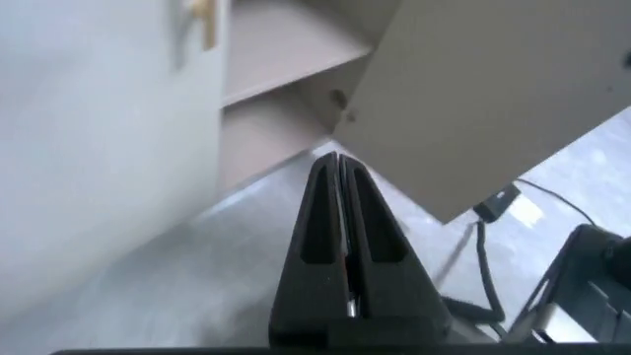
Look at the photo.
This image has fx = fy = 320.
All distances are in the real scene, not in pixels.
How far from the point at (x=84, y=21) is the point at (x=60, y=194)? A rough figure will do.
215 millimeters

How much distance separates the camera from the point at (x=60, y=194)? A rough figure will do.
359 millimeters

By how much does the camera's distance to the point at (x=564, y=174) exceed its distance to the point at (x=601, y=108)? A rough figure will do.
893 millimeters

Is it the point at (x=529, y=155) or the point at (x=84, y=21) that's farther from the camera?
the point at (x=529, y=155)

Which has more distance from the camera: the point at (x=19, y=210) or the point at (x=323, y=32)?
the point at (x=323, y=32)

